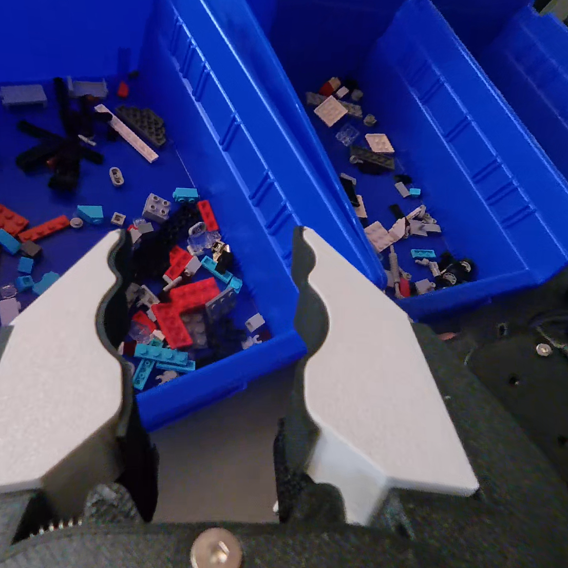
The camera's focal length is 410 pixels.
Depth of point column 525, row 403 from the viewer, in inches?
8.4 inches
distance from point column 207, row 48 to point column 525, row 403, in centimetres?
27.0 centimetres
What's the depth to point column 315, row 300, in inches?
4.0 inches
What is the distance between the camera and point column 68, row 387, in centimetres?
7.1 centimetres
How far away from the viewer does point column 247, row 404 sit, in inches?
10.6 inches
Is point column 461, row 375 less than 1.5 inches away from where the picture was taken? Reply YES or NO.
NO
